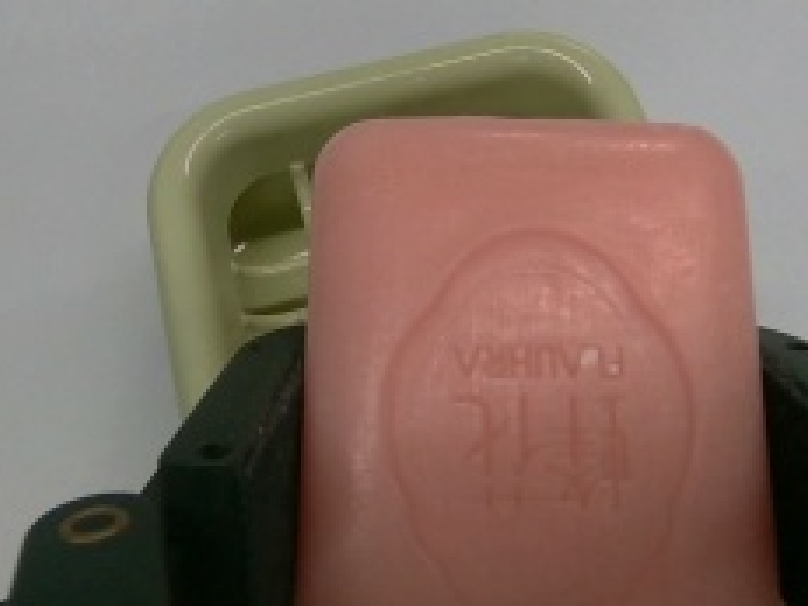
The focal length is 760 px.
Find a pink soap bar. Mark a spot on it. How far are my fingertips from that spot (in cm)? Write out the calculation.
Where the fingertips would meet: at (505, 387), depth ≈ 11.4 cm
Pink soap bar: at (540, 604), depth ≈ 7.5 cm
Ahead = object depth - fingertip depth = 7.5 - 11.4 = -3.9 cm
Right of the fingertips ≈ 0.0 cm
Down from the fingertips ≈ 1.9 cm
Straight-line distance = sqrt(ahead^2 + right^2 + down^2) = sqrt((-3.9)^2 + 0.0^2 + 1.9^2) = 4.3 cm
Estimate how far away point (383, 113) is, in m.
0.133
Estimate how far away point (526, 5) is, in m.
0.173
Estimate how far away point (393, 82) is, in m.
0.131
